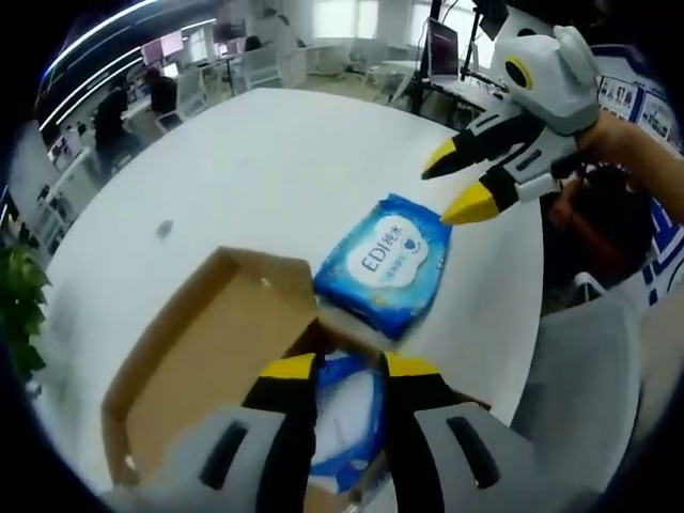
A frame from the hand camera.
Query: Tell me the distance between the camera and the white round table seen at <247, 161>. Answer in a sentence.
Result: Its depth is about 0.405 m.
Query: Tell me the distance between the camera and the blue packet seen at <342, 418>. Answer in a sentence.
Result: Its depth is about 0.153 m.
Query: Tell me the distance between the camera and pixel <218, 291>. Answer in a sentence.
Result: Its depth is about 0.232 m.
Query: Tell me the distance between the camera and the brown cardboard lid seen at <198, 353>. Answer in a sentence.
Result: Its depth is about 0.176 m.
Query: Tell me the distance between the camera and pixel <346, 297>. Answer in a sentence.
Result: Its depth is about 0.213 m.
Query: Tell me the distance between the camera and pixel <233, 259>. Answer in a sentence.
Result: Its depth is about 0.231 m.
